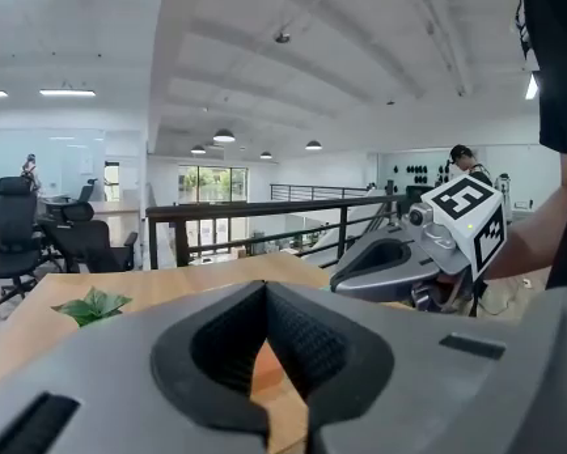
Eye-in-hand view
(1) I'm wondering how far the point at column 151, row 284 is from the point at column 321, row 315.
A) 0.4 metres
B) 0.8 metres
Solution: B
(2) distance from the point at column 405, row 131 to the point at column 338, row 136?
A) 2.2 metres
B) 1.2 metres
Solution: A
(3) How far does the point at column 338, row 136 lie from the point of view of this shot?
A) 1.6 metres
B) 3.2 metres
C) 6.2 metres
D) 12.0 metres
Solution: C
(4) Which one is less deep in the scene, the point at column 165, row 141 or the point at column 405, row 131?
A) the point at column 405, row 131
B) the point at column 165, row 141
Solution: A
